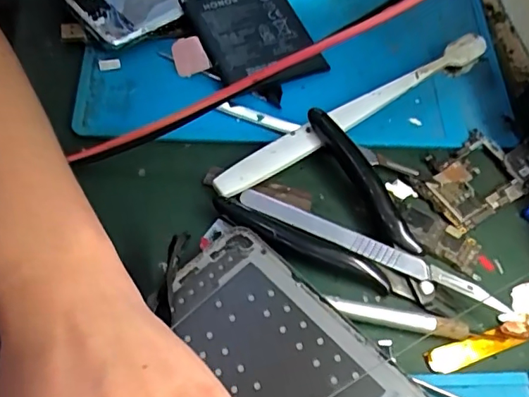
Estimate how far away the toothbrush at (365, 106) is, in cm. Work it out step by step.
Edge pixels: (215, 190), (484, 41)
Actual size across the view: about 16.6 cm
Apparent size = sqrt((484 - 215)^2 + (190 - 41)^2) = 308 px
Focal length: about 510 px
Distance = focal length * actual size / apparent size = 510 * 16.6 / 308 = 27.5 cm
